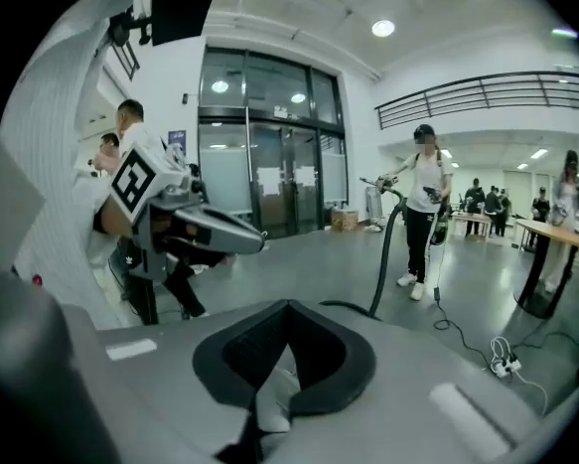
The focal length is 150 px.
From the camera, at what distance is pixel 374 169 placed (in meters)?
3.90

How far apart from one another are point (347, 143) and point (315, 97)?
59.15 inches

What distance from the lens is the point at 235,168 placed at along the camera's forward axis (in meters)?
2.71

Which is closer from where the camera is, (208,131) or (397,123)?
(208,131)

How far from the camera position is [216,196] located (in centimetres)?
267.1

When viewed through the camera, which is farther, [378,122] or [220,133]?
[378,122]

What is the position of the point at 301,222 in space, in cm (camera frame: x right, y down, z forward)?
(28.1, -23.6, 353.3)

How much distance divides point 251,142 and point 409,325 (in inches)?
138.48

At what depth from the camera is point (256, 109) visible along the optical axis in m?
2.47

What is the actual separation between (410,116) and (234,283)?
552.3 centimetres

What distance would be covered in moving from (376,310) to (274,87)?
4.45m

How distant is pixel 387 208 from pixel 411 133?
2.41 metres

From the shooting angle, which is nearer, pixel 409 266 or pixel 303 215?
pixel 409 266

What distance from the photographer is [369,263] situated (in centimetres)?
191.4

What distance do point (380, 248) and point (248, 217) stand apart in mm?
2588

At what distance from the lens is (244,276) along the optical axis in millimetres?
1856

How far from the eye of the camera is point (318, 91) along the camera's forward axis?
3.09 meters

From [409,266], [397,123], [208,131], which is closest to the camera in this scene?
[409,266]

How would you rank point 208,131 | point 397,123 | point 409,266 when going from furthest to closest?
point 397,123 → point 208,131 → point 409,266

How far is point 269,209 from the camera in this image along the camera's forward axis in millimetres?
3148

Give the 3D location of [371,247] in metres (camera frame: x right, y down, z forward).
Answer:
(1.450, 0.287, 2.437)

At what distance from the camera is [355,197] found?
378.3 cm

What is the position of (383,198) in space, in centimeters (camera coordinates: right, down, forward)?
(301.6, -107.0, 425.0)
